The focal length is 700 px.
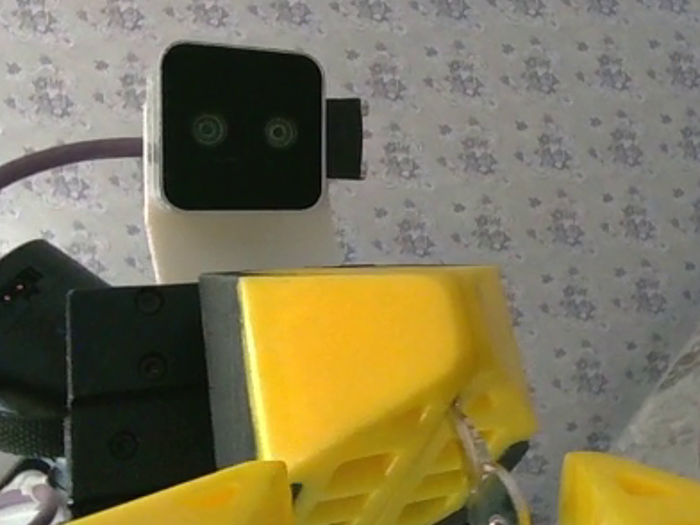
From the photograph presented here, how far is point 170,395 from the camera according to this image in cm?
16.7

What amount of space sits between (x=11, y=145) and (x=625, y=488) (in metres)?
0.758

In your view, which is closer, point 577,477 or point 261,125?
point 577,477

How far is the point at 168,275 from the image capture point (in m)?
0.176

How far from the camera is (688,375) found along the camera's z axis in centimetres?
66.5

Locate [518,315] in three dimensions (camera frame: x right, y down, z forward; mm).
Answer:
(186, 58, 758)

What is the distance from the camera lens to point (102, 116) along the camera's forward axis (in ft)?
2.385

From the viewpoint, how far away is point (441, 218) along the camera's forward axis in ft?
2.453

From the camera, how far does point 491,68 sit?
2.418ft

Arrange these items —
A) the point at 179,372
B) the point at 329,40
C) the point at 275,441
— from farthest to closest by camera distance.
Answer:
the point at 329,40 → the point at 179,372 → the point at 275,441

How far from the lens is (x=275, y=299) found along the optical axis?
4.40 inches

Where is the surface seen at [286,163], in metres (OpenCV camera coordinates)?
(-0.016, -0.025, 0.179)

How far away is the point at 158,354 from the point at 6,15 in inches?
26.75

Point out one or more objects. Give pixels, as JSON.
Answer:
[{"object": "small silver key", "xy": [474, 449]}]

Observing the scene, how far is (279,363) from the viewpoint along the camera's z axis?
108 mm

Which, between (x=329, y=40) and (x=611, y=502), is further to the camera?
(x=329, y=40)

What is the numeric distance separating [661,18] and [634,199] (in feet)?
0.677

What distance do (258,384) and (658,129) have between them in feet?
2.468
